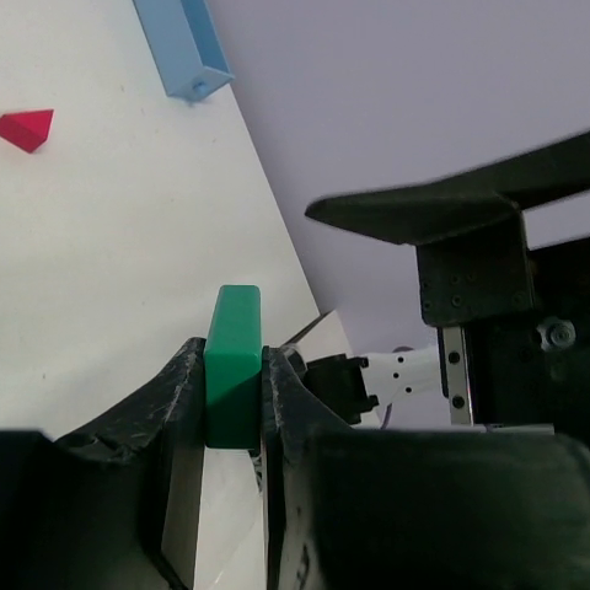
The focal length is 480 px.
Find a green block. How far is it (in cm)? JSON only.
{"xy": [234, 347], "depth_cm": 12.3}
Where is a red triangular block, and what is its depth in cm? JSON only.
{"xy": [26, 129], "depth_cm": 44.3}
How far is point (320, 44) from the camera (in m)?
0.796
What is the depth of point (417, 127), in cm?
75.9
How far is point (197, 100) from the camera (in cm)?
73.0
